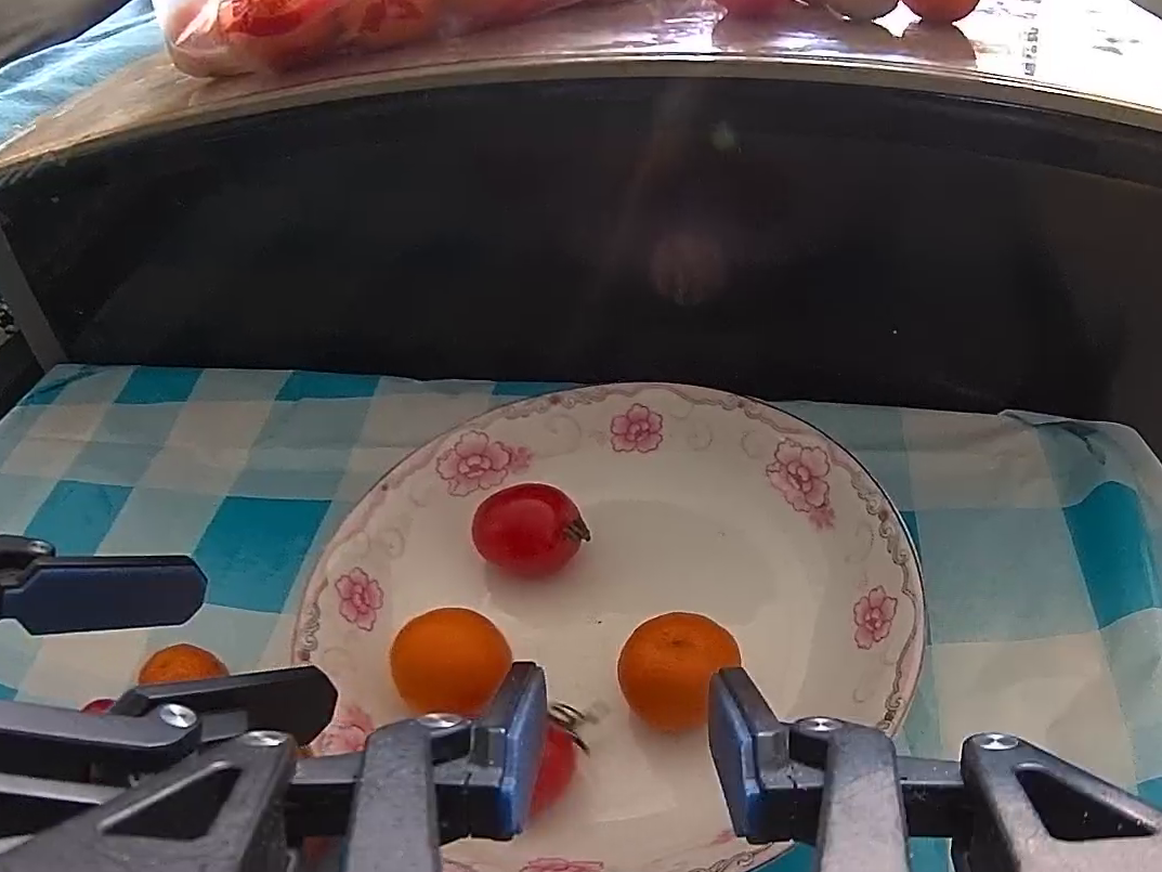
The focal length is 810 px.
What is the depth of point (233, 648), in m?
0.256
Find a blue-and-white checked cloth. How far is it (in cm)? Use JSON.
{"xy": [1070, 587], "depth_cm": 22.8}
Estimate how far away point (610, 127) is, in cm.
23.7
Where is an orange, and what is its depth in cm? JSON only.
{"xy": [667, 665], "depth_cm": 20.1}
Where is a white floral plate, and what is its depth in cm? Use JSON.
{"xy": [715, 504], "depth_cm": 26.4}
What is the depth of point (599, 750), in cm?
21.3
